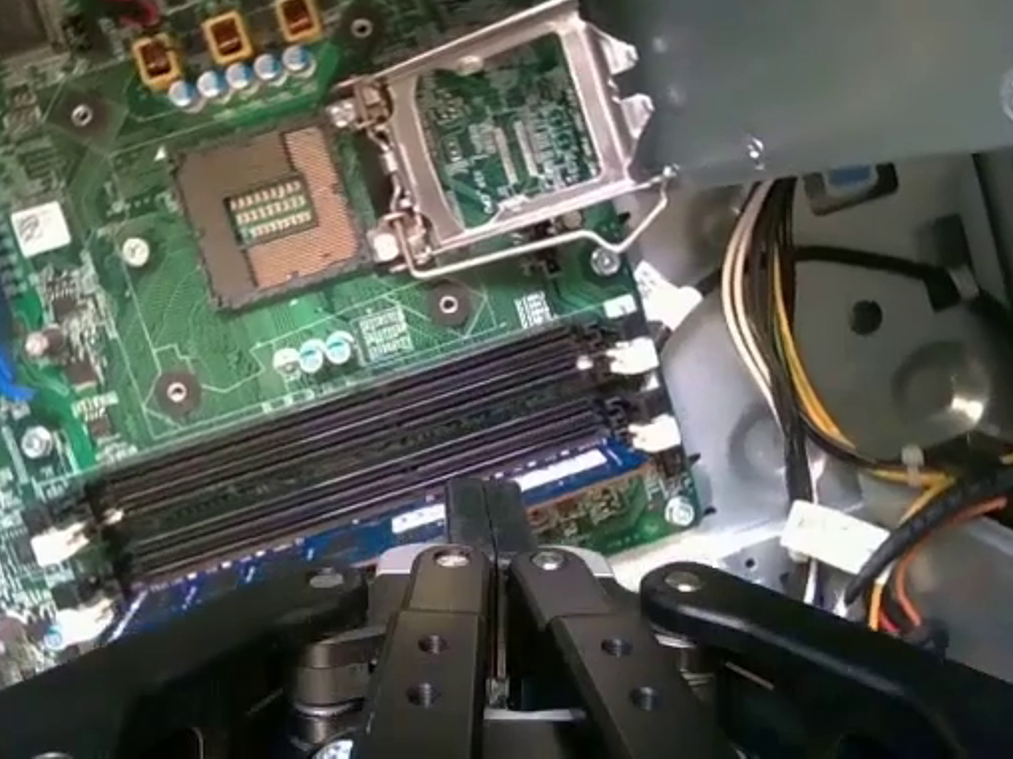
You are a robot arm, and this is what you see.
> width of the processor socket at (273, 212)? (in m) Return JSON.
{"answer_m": 0.039}
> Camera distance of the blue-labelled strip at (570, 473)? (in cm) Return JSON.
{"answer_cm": 18.6}
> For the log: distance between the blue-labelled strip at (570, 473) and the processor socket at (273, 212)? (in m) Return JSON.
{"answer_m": 0.098}
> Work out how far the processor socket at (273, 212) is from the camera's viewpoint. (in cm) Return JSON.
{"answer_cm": 20.3}
